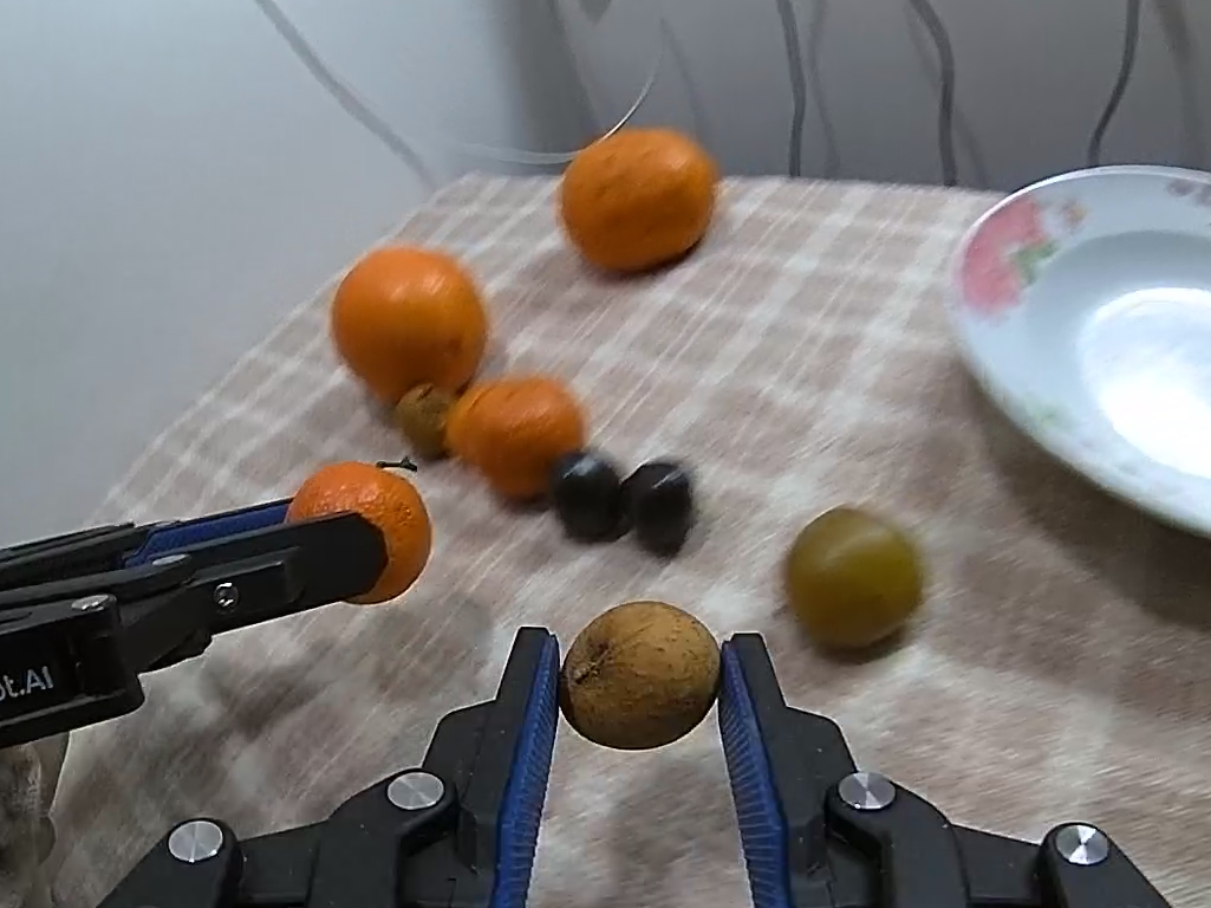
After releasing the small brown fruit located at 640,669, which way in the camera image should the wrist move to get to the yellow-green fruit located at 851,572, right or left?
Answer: right
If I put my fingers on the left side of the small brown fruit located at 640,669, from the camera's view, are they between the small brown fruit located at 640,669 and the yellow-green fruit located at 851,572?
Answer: no
